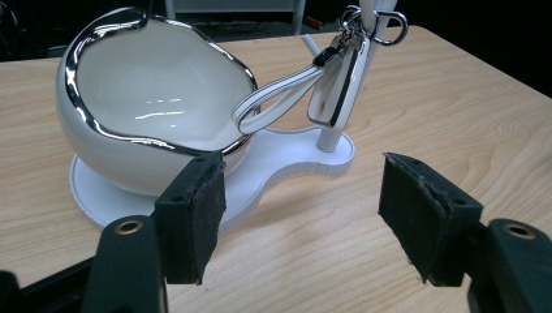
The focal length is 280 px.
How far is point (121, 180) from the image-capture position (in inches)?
7.08

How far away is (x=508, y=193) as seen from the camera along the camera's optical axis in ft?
0.961

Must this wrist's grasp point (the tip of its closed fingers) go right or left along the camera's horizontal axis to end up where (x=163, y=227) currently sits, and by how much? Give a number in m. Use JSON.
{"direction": "left", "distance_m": 0.037}

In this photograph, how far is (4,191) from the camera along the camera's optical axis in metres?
0.226

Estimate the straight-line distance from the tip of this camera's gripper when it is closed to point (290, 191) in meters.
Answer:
0.150

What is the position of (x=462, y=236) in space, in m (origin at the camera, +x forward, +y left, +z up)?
(0.069, -0.046, -0.020)

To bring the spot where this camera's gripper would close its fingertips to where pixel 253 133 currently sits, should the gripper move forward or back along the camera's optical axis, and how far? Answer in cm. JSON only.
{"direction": "forward", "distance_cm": 9.3}

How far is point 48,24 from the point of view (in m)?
1.573

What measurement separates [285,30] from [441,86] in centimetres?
184.9

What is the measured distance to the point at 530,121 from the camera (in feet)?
1.290

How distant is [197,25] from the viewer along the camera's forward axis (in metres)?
1.945

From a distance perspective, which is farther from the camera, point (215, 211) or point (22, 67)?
point (22, 67)

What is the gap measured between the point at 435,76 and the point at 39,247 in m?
0.533

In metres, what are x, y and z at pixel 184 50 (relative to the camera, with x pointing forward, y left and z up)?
(0.232, 0.076, 0.088)

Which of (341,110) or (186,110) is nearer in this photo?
(341,110)

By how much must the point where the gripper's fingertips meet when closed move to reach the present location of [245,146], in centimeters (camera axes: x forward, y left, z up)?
(9.0, 3.2, 1.5)

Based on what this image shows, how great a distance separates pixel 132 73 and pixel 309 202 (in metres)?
0.186

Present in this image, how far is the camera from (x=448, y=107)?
39.3cm

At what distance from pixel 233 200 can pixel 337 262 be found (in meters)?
0.096

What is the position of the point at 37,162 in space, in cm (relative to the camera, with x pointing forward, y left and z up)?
(24.8, 21.2, -0.5)

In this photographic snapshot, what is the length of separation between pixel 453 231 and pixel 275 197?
19.2 cm

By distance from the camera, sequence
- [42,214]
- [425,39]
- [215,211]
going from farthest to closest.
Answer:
[425,39], [42,214], [215,211]

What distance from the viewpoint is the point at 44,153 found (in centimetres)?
25.6

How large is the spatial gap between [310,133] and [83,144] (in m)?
0.204

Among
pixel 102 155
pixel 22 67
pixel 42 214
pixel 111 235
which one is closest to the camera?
pixel 111 235

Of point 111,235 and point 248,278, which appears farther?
point 248,278

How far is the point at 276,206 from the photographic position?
0.248m
